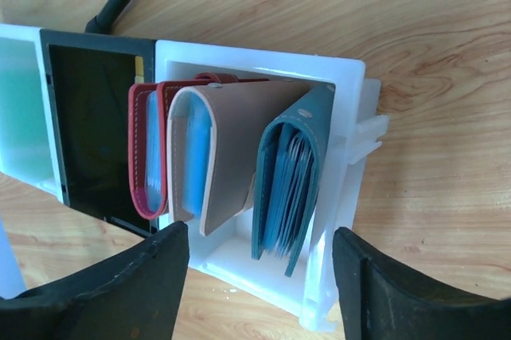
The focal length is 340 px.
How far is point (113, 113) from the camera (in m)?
0.306
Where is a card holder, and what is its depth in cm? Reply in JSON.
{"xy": [294, 139], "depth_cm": 13.9}
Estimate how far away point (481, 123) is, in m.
0.188
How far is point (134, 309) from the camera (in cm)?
9.0
